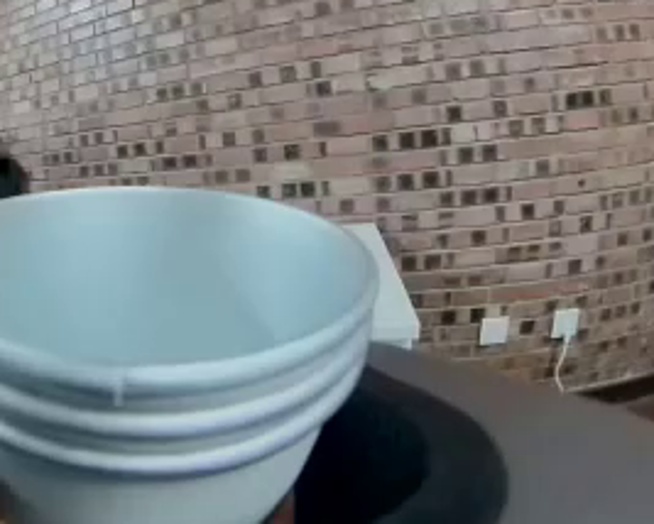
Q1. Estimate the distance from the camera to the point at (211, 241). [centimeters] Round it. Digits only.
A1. 9

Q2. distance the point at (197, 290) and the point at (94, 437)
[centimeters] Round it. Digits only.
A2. 6

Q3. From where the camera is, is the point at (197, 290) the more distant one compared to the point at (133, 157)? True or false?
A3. false

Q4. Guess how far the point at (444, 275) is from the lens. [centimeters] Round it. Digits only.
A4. 119

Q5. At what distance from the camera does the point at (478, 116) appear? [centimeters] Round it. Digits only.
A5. 104

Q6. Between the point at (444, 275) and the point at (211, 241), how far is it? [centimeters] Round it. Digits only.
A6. 116

